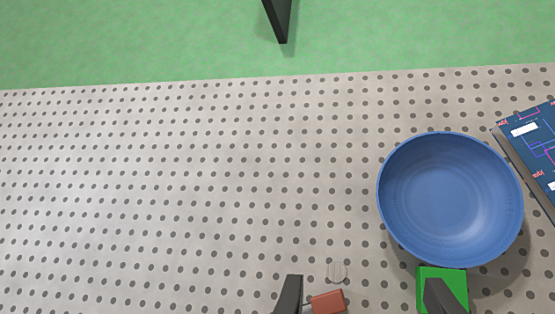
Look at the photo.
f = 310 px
Please estimate how far the point at (x=499, y=280) lies from the block at pixel (x=449, y=278). Around 3.1 inches.
Check whether the distance from the camera to the plug at pixel (x=327, y=304) exceeds 9 inches. Yes or no? Yes.
Along the optical axis, what's the offset from the block at pixel (x=449, y=278) to the bowl at pixel (x=449, y=199)? Around 2.4 inches.
Not the pixel distance, the real one: how far is the point at (x=41, y=1) from the plug at pixel (x=327, y=304)? Around 102.5 inches.
In this picture, how far from the camera is the point at (x=41, y=1)? Around 83.3 inches.
By how much does the camera's distance to the point at (x=171, y=41) exceed its distance to the coin at pixel (x=336, y=272)? Around 51.1 inches.
Along the viewing direction, how far away is the point at (x=499, y=280)? Around 12.9 inches.
